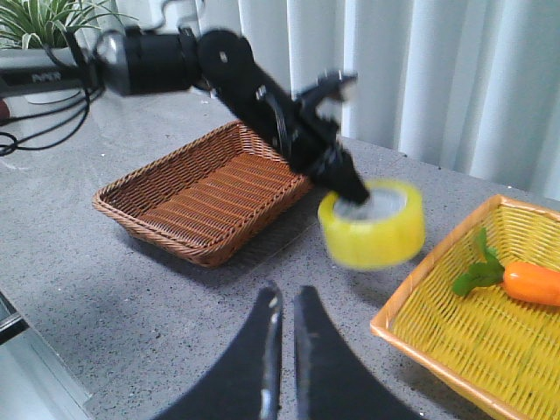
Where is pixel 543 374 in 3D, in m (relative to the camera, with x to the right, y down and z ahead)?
(0.239, 0.160, 0.395)

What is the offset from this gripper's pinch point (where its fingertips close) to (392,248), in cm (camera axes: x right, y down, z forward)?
(11.1, 1.8, 32.4)

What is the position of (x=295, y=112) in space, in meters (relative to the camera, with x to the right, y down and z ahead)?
(0.012, -0.090, 0.434)

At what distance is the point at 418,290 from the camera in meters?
0.43

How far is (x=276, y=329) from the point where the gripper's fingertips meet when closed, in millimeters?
28

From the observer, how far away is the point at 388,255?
0.44 m

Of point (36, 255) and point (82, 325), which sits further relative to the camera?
point (36, 255)

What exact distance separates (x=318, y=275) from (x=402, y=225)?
5.66 inches

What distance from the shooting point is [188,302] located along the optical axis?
518mm

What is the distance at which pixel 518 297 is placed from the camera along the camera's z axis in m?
0.46

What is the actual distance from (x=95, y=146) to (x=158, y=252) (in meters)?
0.43

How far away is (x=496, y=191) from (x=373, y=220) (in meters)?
0.32

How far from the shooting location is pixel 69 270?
1.915ft

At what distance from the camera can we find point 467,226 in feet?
1.63

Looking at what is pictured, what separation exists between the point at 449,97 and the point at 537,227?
299mm

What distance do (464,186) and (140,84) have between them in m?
0.52

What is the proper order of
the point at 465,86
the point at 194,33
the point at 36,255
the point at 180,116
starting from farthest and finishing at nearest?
the point at 180,116
the point at 465,86
the point at 36,255
the point at 194,33

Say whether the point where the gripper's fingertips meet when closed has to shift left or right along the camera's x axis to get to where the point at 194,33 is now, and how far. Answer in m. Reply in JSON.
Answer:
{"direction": "left", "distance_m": 0.084}

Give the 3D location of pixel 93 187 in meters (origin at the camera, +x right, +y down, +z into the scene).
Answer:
(-0.340, -0.024, 0.771)

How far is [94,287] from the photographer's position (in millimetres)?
553

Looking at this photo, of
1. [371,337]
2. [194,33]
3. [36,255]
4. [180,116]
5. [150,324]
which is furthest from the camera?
[180,116]

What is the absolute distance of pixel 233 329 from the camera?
0.48 meters

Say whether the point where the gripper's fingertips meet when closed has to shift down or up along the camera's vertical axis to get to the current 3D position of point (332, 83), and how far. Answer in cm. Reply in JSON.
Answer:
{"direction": "up", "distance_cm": 15.3}

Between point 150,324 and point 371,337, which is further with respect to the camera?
point 150,324

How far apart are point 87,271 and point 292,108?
362mm

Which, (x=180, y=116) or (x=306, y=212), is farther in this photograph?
(x=180, y=116)

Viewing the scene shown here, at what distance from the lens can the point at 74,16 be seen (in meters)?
1.11
